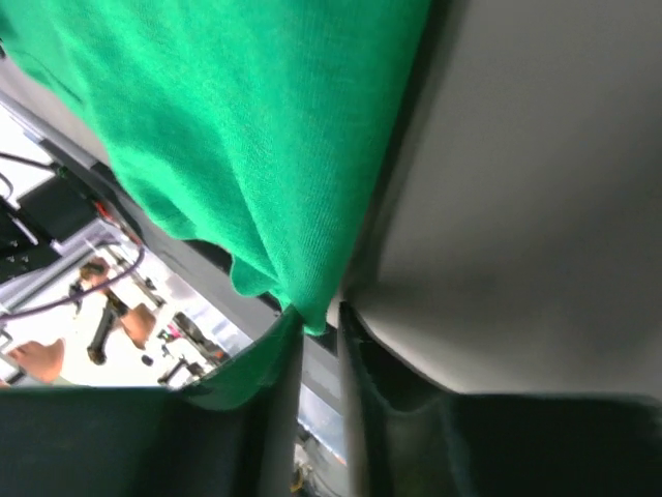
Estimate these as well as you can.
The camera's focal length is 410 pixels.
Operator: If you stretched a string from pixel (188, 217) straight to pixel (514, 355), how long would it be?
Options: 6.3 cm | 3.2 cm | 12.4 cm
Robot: 12.4 cm
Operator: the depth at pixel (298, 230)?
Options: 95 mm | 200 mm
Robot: 95 mm
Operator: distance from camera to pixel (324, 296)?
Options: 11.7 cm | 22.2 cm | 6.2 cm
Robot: 11.7 cm
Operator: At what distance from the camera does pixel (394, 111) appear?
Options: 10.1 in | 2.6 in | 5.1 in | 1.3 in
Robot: 2.6 in
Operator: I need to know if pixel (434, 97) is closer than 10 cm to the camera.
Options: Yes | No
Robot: Yes
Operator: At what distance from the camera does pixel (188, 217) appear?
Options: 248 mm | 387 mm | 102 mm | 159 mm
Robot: 159 mm
